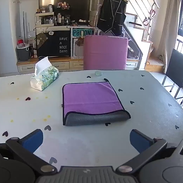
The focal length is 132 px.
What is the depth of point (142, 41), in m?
2.224
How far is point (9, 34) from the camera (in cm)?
173.1
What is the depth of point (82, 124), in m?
0.544
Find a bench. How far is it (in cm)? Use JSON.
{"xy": [16, 111], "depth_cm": 57.2}
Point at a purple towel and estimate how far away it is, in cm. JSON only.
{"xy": [92, 101], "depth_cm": 66.1}
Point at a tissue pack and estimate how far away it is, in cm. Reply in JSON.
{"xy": [44, 80], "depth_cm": 69.2}
